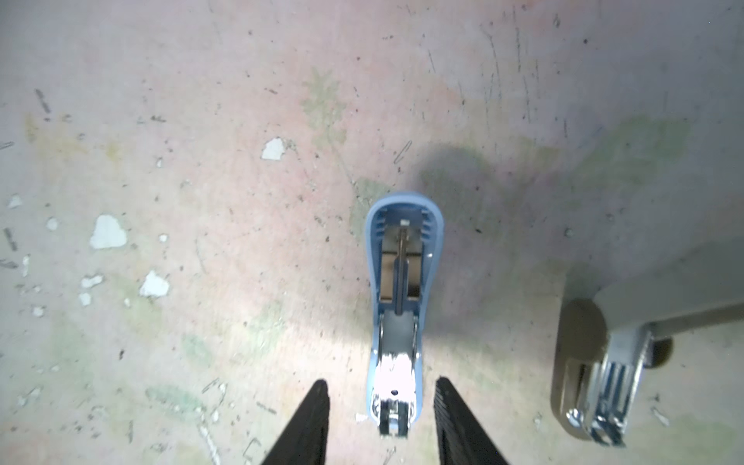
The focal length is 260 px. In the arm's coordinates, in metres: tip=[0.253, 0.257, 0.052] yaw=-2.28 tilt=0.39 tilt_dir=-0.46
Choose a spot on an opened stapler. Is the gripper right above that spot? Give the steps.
Opened stapler: at (398, 305)
Where the gripper would land: (381, 355)
Error right in the image ≈ 0.008 m
Error up in the image ≈ 0.023 m
Image right, in the arm's axes = (cos(yaw), sin(yaw)) = (cos(-2.28), sin(-2.28)) = (-0.651, -0.759)
Image up, in the arm's axes = (-sin(yaw), cos(yaw)) = (0.759, -0.651)
Move = error right * image right + error up * image up = 0.008 * (-0.651, -0.759) + 0.023 * (0.759, -0.651) = (0.012, -0.021) m
Goal = tip + move = (0.253, 0.257) + (0.012, -0.021) = (0.265, 0.236) m
Distance to move = sqrt(0.012^2 + (-0.021)^2) = 0.024 m
Lined up (within 0.02 m)? 0.024 >= 0.02, so no
